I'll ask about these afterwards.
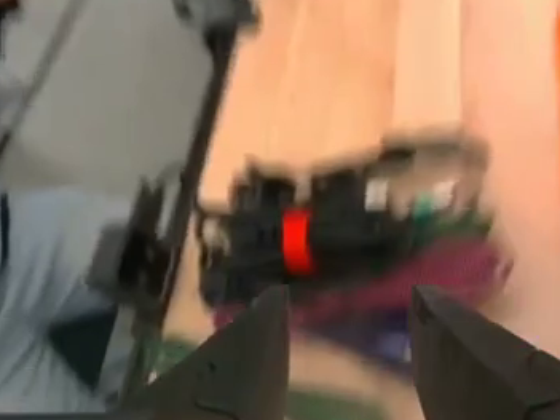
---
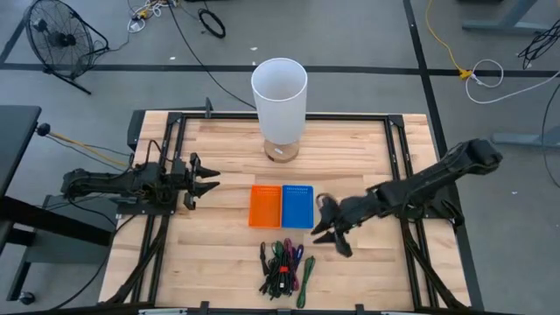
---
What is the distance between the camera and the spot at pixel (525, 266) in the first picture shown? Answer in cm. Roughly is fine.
26 centimeters.
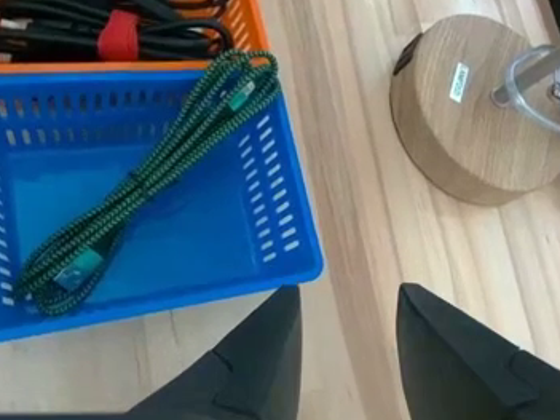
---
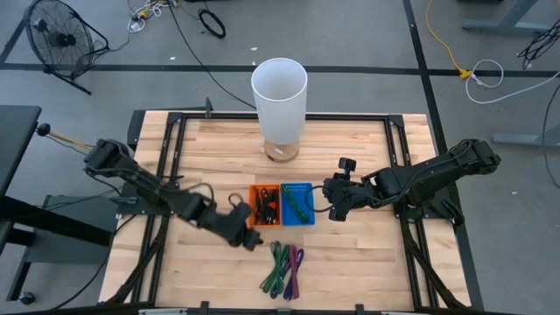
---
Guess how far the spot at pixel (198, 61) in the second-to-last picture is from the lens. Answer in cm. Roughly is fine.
28 centimeters.
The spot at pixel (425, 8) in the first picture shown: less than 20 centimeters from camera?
No.
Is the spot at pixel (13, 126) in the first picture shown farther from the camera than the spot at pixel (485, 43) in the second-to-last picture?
Yes.
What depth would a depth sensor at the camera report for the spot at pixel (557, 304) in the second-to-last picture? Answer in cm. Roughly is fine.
37 centimeters.
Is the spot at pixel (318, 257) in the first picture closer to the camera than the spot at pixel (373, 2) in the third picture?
Yes.
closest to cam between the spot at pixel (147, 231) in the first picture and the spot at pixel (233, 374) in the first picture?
The spot at pixel (233, 374) in the first picture.
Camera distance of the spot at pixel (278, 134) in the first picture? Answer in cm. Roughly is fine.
39 centimeters.
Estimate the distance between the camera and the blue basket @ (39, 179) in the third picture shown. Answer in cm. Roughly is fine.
28 centimeters.
